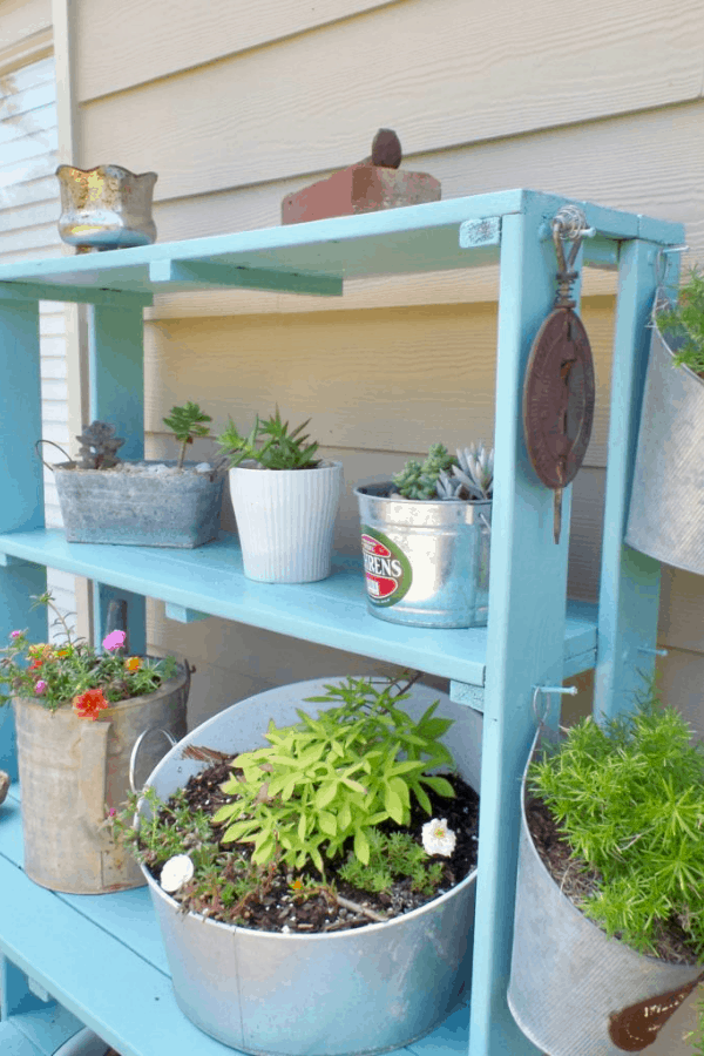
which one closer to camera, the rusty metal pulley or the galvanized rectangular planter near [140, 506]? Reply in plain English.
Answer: Closer: the rusty metal pulley
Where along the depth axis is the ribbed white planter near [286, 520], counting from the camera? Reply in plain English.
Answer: About 1.60 m from the camera.
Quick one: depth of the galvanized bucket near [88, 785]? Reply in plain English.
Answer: Roughly 1.74 m.
